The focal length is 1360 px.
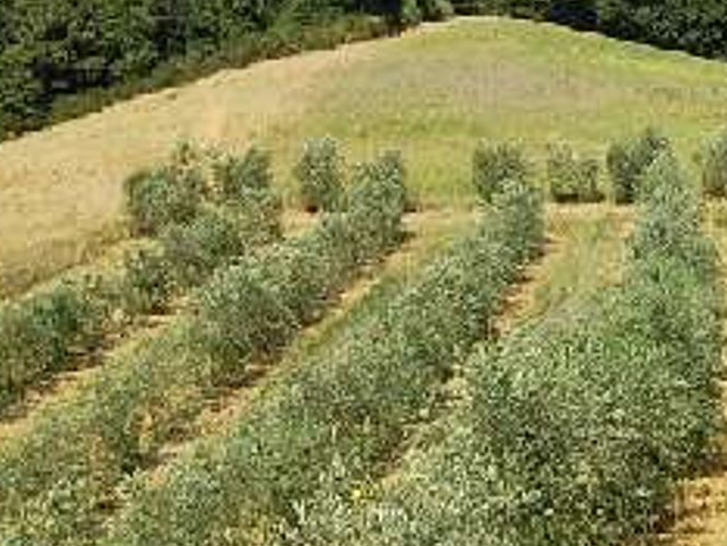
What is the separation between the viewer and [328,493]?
24.0 m

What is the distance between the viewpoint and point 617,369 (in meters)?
25.3

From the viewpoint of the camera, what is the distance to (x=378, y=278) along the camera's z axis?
2269 inches

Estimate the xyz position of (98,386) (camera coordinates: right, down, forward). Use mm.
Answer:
(-7564, 3305, 41776)

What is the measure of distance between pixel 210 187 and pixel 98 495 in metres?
39.4

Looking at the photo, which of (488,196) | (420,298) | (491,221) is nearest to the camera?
(420,298)

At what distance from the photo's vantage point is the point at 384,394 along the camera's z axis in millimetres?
34088

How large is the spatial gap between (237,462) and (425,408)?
590 cm

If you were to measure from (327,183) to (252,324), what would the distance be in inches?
1042

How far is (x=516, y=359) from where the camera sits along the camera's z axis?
77.2 ft

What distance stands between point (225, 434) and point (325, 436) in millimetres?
6378

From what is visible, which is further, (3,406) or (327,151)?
(327,151)

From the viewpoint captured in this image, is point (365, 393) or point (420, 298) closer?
point (365, 393)

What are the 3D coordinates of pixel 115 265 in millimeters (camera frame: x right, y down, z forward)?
(-10587, -315, 62171)

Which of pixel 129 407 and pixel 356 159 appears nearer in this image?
pixel 129 407

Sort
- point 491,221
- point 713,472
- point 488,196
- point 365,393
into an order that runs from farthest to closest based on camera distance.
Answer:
point 488,196
point 491,221
point 365,393
point 713,472

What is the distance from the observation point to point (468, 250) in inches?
2006

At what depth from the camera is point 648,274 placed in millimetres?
38672

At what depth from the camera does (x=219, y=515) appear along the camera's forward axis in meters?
28.8

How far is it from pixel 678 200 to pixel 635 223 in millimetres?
4040

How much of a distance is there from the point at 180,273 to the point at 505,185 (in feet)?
55.6

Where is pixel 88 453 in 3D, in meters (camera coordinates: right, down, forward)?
(-7.04, 4.71, 37.38)

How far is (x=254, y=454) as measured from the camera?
30649mm
